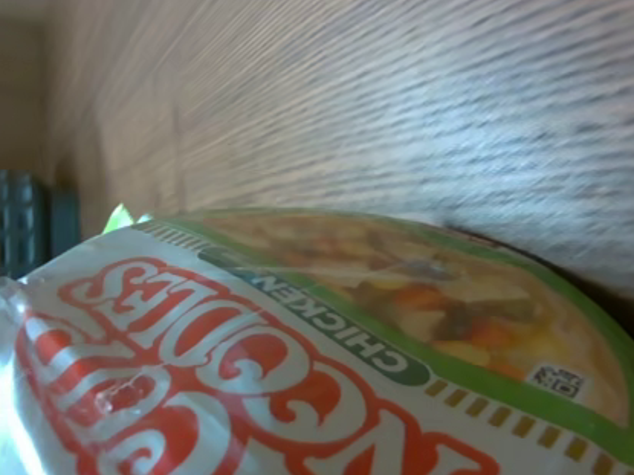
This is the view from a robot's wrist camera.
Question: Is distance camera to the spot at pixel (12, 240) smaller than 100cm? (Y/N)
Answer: Y

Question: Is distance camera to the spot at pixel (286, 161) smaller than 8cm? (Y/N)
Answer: N

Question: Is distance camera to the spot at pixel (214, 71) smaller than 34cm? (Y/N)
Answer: Y

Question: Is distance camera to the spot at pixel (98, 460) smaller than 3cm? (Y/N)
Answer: N

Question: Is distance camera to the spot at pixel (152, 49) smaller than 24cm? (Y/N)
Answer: N

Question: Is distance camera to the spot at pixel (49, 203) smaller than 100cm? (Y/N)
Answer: Y

